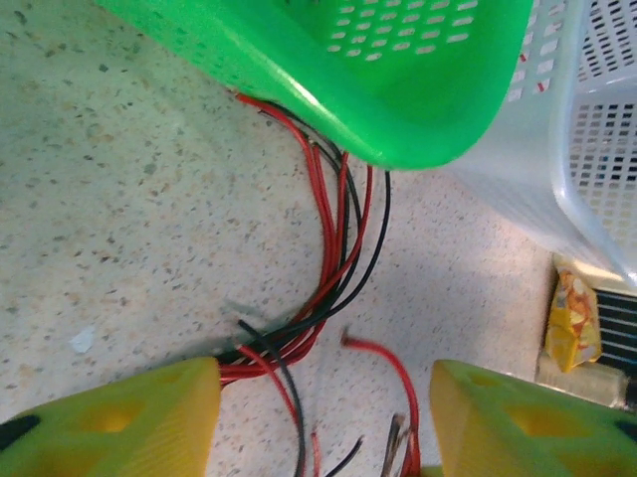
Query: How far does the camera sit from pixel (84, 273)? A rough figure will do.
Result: Around 14 centimetres.
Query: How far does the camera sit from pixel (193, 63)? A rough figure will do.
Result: Around 16 centimetres.
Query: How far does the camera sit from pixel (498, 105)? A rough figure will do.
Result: Around 14 centimetres.
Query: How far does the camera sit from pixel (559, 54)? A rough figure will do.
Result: Around 17 centimetres.
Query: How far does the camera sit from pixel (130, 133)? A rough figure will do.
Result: Around 15 centimetres.
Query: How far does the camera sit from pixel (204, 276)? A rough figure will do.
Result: Around 18 centimetres.
